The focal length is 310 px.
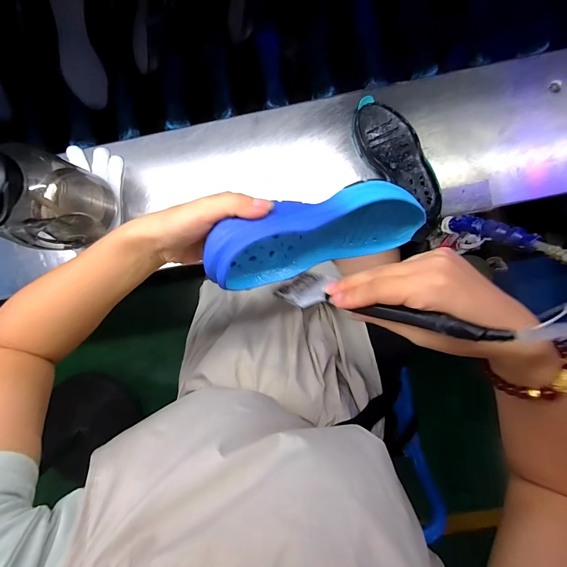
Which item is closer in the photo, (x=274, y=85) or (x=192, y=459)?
(x=192, y=459)

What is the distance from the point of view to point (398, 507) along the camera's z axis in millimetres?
223

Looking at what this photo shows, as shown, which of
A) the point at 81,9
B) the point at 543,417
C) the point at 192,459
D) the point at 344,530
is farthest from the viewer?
the point at 81,9

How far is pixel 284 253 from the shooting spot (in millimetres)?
296

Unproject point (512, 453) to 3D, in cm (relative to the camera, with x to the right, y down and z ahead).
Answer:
(19.8, 14.5, 29.7)

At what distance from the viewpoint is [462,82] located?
50.1 cm

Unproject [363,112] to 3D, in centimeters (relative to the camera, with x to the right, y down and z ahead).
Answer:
(12.9, -27.8, 48.7)

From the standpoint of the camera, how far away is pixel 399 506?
0.736ft

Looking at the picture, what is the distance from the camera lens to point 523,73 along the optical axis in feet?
1.65

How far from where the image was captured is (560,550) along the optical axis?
0.23 metres

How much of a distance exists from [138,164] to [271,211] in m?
0.39

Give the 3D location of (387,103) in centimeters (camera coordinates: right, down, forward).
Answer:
(17.3, -30.2, 50.2)

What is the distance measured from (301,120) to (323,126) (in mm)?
38

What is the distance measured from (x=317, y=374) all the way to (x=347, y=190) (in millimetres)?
237

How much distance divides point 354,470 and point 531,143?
22.62 inches

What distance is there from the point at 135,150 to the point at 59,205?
14.9 cm

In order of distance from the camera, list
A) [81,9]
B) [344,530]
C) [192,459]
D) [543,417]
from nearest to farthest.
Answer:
[344,530] → [192,459] → [543,417] → [81,9]

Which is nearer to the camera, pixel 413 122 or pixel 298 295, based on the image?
pixel 298 295

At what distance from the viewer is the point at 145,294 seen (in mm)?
1084

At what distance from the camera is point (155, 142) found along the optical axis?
511 millimetres

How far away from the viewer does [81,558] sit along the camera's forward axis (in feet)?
0.55

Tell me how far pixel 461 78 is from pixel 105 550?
0.70 metres

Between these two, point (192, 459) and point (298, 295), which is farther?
point (298, 295)
